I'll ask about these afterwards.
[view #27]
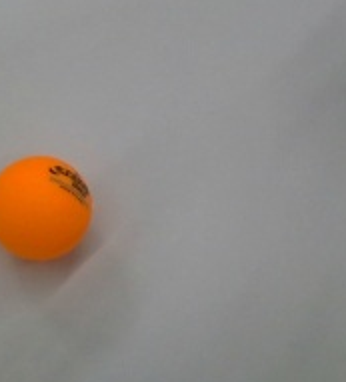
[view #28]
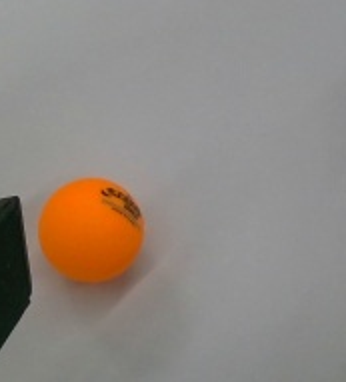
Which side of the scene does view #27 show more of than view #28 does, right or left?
Right
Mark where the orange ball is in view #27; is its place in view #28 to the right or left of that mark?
Right
